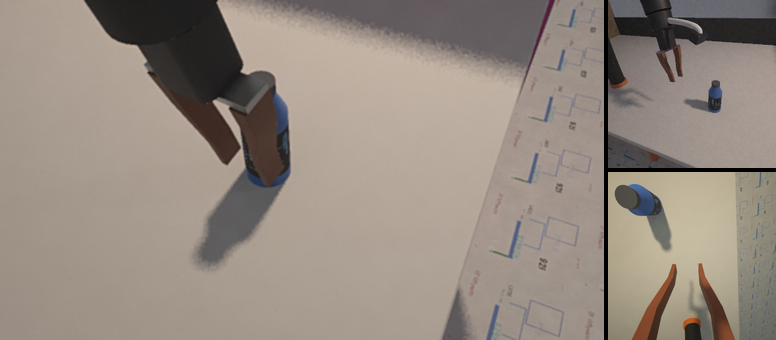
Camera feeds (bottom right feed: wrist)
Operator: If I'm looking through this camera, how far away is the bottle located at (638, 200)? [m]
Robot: around 0.142 meters
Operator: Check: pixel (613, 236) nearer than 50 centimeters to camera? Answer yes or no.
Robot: yes
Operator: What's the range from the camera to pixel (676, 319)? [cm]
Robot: around 46.1 centimeters
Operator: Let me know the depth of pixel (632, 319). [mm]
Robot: around 431 millimeters
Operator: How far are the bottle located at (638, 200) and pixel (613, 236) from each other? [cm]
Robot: around 20.8 centimeters
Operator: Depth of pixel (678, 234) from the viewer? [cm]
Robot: around 29.6 centimeters
